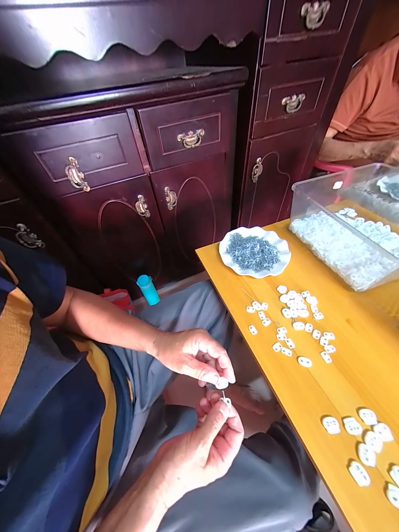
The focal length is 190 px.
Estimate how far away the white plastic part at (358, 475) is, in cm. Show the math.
Edge pixels: (350, 461), (368, 486)
Actual span ≈ 4.1 cm
Apparent span = √((368 − 350)² + (486 − 461)²) = 31 px
Distance = focal length × actual span / apparent span = 190 × 4.1 / 31 = 25.1 cm
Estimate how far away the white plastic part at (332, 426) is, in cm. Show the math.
Edge pixels: (322, 425), (339, 425)
Actual span ≈ 2.6 cm
Apparent span = 339 − 322 = 17 px
Distance = focal length × actual span / apparent span = 190 × 2.6 / 17 = 29.1 cm
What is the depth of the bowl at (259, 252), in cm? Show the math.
Edge pixels: (219, 252), (290, 252)
Actual span ≈ 20.0 cm
Apparent span = 290 − 219 = 71 px
Distance = focal length × actual span / apparent span = 190 × 20.0 / 71 = 53.5 cm
